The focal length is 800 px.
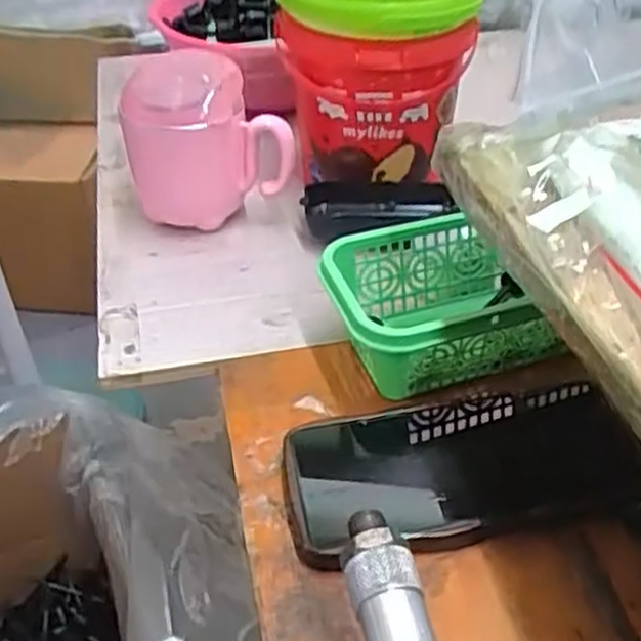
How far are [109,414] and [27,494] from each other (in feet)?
0.367

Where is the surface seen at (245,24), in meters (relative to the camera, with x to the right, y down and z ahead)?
(-0.060, -0.239, 0.658)

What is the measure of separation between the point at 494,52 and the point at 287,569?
609mm

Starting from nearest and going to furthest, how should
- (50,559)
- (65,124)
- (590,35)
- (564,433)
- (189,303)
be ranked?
1. (564,433)
2. (189,303)
3. (590,35)
4. (50,559)
5. (65,124)

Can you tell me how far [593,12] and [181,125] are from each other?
29.4 cm

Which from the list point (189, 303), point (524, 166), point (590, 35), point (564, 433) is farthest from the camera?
point (590, 35)

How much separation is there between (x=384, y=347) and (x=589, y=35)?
0.317m

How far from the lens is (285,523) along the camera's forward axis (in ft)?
1.195

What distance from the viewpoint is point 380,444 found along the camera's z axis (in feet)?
1.402

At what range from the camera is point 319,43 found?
0.504 meters

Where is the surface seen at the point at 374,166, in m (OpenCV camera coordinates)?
(0.037, -0.106, 0.553)

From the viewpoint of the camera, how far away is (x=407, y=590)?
0.825ft

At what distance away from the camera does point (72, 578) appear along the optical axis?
90.3 centimetres

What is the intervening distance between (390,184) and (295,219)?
71mm

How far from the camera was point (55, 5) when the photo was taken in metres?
1.603

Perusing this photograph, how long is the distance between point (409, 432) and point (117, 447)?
430 mm

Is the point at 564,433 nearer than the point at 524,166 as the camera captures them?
No

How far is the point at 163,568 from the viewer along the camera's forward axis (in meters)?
0.566

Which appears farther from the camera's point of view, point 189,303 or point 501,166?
point 189,303

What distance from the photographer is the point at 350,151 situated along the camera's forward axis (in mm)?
546

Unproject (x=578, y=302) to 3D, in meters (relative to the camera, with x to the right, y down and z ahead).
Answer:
(0.087, -0.006, 0.266)

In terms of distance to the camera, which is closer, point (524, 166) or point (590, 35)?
point (524, 166)

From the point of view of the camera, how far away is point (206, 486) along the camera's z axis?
0.766m
